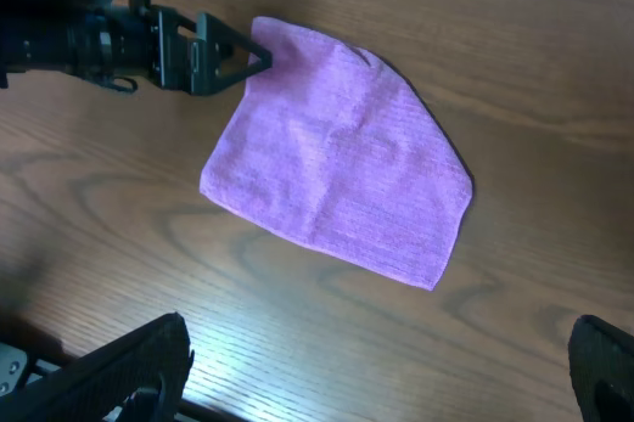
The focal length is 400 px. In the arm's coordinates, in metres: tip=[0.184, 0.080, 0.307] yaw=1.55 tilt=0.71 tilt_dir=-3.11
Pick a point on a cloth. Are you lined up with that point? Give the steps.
Cloth: at (335, 167)
Spot straight below the gripper: (389, 322)
Gap right in the picture ≈ -0.058 m
Gap up in the picture ≈ 0.164 m
Picture right, in the arm's axes = (cos(yaw), sin(yaw)) = (cos(1.55), sin(1.55)) = (0.021, 1.000)
Picture up, in the arm's axes = (-sin(yaw), cos(yaw)) = (-1.000, 0.021)
Move = gap right * picture right + gap up * picture up = -0.058 * (0.021, 1.000) + 0.164 * (-1.000, 0.021) = (-0.165, -0.055) m
Target = tip + move = (0.184, 0.080) + (-0.165, -0.055) = (0.019, 0.025) m
Distance to move = sqrt((-0.165)^2 + (-0.055)^2) = 0.174 m
Lined up (within 0.02 m)? 0.174 >= 0.02, so no
